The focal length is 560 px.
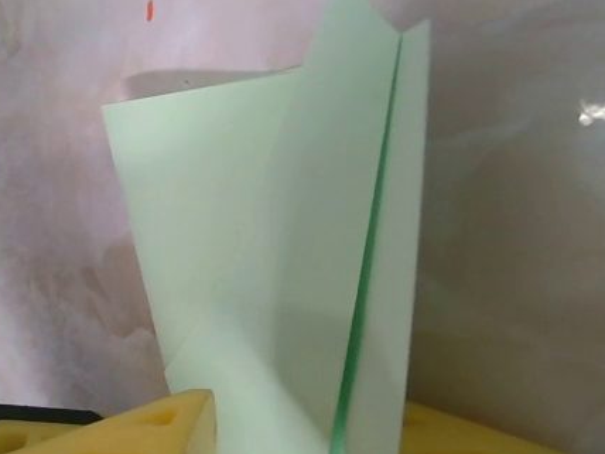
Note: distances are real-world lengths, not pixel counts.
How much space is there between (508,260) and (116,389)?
0.410 feet

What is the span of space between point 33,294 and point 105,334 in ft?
0.155

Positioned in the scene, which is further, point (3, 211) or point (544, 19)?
point (3, 211)

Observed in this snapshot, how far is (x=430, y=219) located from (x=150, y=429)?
0.048 meters

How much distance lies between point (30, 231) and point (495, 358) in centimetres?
14.9

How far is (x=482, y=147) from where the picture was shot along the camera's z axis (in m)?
0.073

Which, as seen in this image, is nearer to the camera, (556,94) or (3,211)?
(556,94)

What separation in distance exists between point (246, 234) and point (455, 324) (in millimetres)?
38

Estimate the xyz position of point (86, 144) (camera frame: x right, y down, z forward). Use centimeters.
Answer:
(-5.5, -2.1, 13.8)

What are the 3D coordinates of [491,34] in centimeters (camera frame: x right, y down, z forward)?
(2.3, -2.4, 6.9)

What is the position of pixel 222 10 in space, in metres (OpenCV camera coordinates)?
(-0.014, -0.038, 0.097)

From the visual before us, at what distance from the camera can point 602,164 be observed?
0.211 ft

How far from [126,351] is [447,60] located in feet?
0.382

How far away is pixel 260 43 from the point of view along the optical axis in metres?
0.093

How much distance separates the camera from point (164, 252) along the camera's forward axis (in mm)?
118

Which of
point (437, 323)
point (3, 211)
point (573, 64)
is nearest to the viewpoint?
point (573, 64)

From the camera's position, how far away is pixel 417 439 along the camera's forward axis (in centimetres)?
7.4

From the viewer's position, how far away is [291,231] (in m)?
0.087

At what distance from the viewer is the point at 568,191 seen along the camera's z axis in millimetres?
67

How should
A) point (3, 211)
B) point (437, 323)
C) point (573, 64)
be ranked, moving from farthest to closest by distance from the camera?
point (3, 211), point (437, 323), point (573, 64)

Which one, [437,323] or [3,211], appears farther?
[3,211]

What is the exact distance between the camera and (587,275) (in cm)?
6.8

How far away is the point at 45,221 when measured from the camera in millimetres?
165
